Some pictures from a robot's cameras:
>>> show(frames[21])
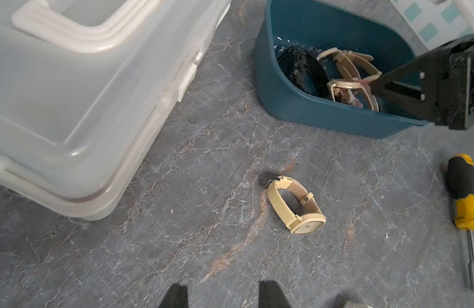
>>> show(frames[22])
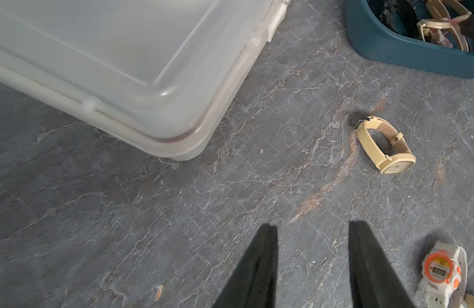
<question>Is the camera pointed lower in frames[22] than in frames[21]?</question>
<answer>yes</answer>
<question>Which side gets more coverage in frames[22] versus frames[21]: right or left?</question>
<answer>left</answer>
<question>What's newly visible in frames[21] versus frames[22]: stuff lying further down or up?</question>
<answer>up</answer>
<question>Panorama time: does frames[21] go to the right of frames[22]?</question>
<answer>yes</answer>
